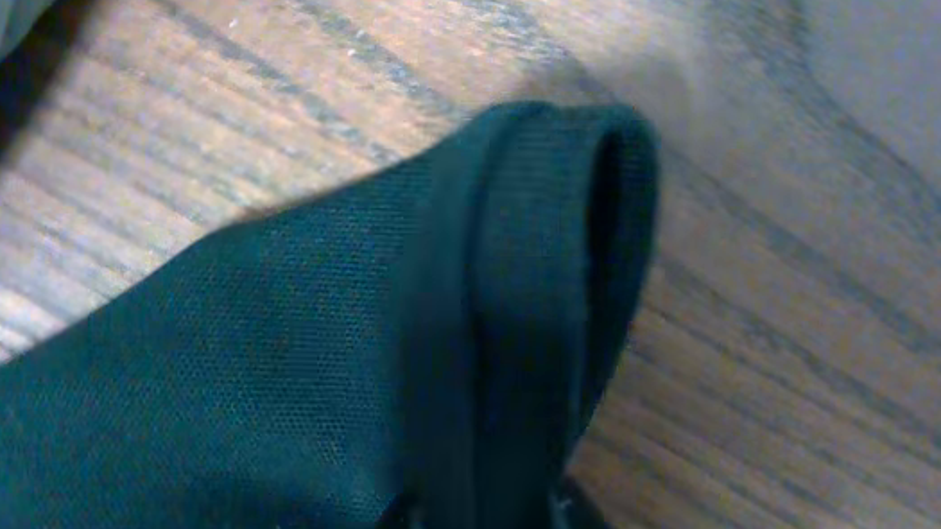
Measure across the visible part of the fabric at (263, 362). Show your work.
Real size: about 10.4 cm
Edge pixels: (9, 362), (617, 362)
Apparent size = 617 - 9 = 608 px
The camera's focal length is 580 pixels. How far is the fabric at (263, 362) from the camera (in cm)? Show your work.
Depth = focal length * real size / apparent size = 580 * 10.4 / 608 = 9.9 cm
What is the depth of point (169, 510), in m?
0.098
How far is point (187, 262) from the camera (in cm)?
9.6
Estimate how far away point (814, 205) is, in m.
0.093
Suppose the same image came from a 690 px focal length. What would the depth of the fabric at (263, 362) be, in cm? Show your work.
Depth = focal length * real size / apparent size = 690 * 10.4 / 608 = 11.8 cm
